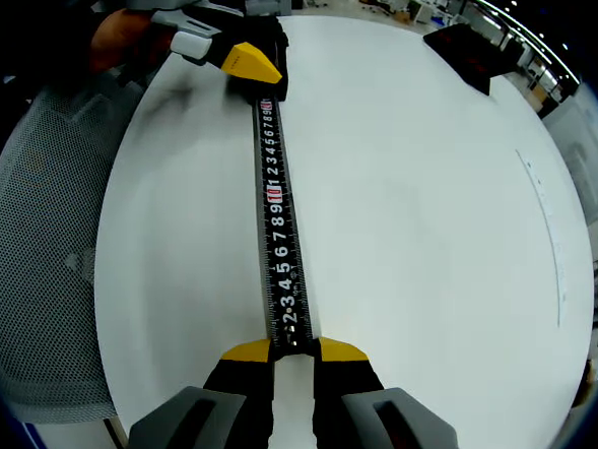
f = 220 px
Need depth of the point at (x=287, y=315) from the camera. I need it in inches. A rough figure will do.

Roughly 4 inches.

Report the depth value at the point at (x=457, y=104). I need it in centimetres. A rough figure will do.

21 centimetres, roughly.

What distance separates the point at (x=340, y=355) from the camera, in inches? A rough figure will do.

3 inches from the camera.

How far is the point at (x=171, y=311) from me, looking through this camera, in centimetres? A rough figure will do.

About 13 centimetres.

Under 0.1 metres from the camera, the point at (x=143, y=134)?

No.

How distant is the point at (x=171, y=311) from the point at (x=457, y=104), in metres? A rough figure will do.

Straight line: 0.41 metres.

